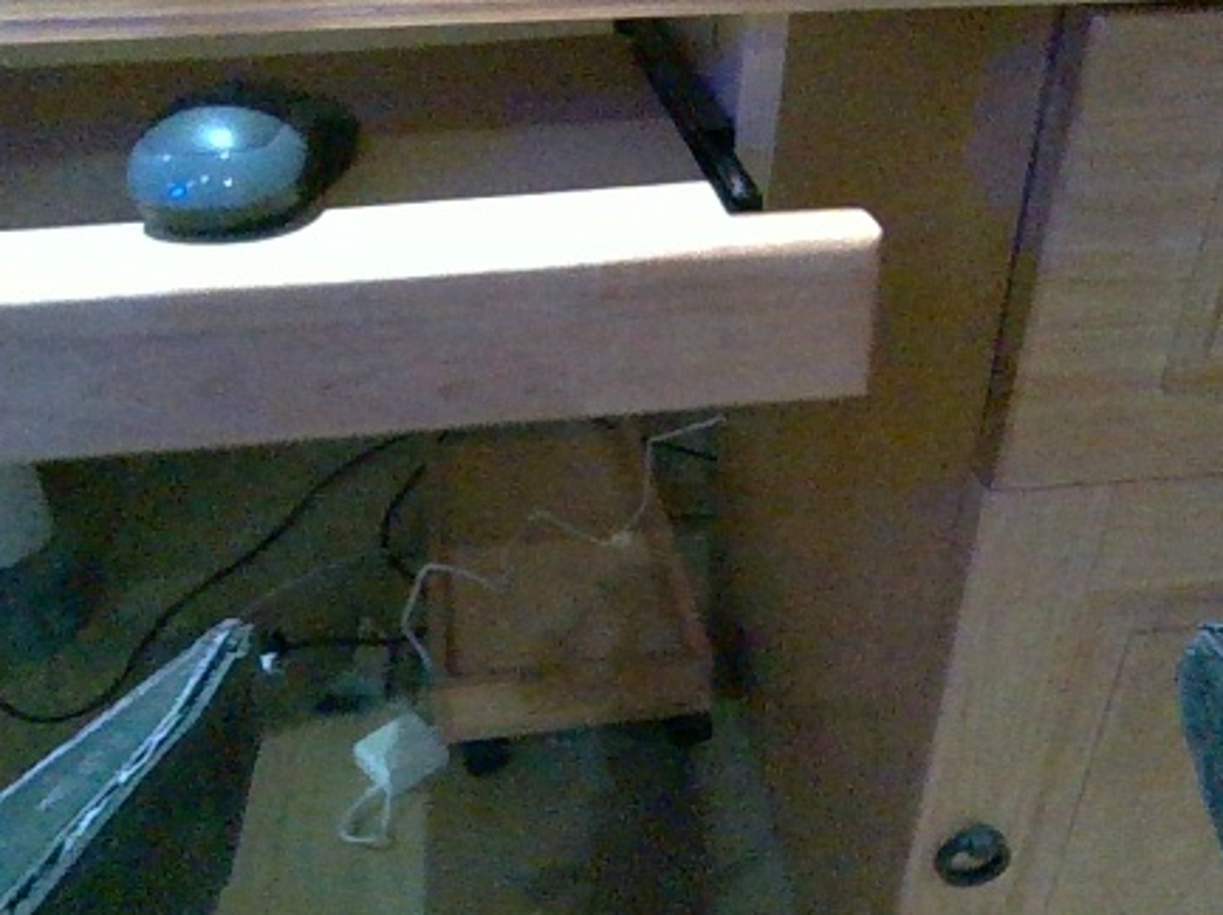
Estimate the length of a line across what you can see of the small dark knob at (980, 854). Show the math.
Actual size ≈ 4.1 cm
Opposite edges: (936, 854), (1009, 854)
Apparent size = 1009 - 936 = 73 px
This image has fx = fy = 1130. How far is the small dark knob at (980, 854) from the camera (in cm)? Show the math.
Depth = focal length · actual size / apparent size = 1130 · 4.1 / 73 = 63.5 cm
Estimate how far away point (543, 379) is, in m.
0.293
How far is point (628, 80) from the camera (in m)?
0.411
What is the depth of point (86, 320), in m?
0.272
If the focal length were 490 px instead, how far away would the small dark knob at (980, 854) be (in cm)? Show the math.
Depth = focal length · actual size / apparent size = 490 · 4.1 / 73 = 27.5 cm
